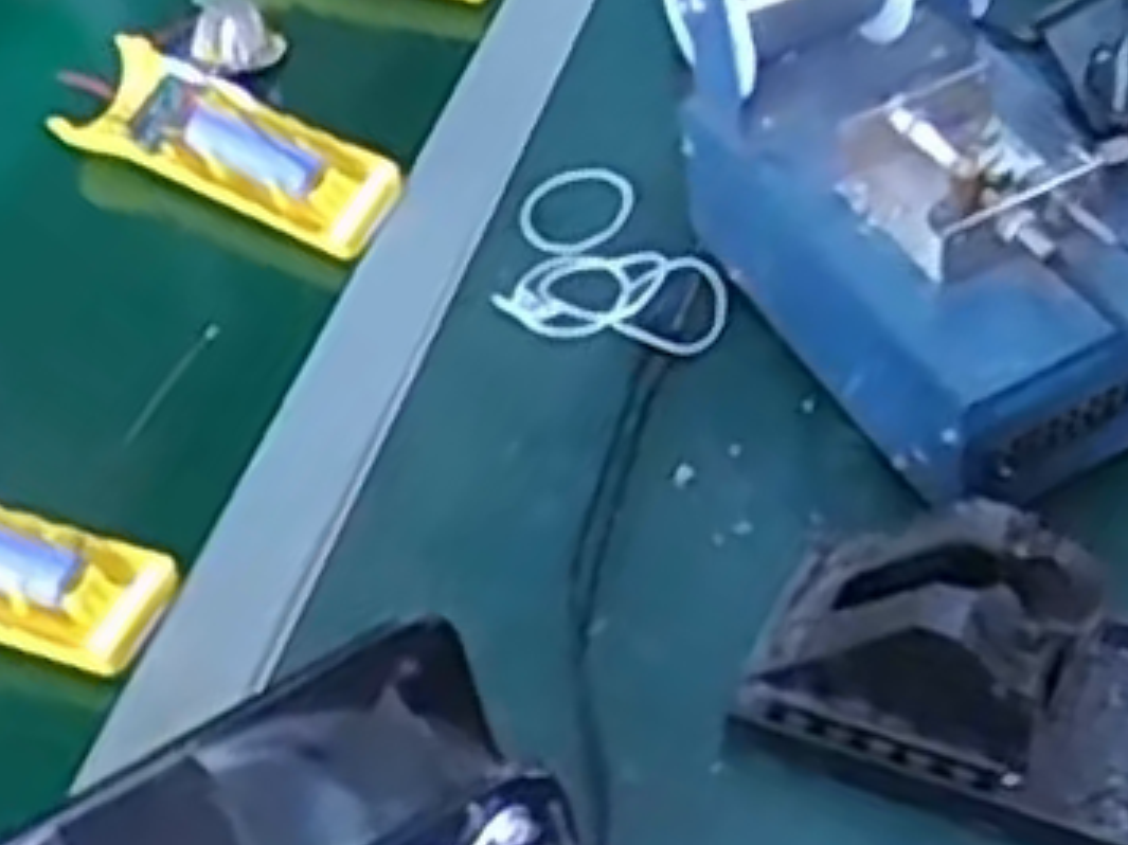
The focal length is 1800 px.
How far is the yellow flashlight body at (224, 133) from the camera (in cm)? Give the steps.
Edge pixels: (54, 114), (353, 261)
Real size ≈ 13.4 cm
Size in pixels = √((353 − 54)² + (261 − 114)²) = 333 px
Distance from the camera = focal length × real size ÷ size in pixels = 1800 × 13.4 ÷ 333 = 72.4 cm
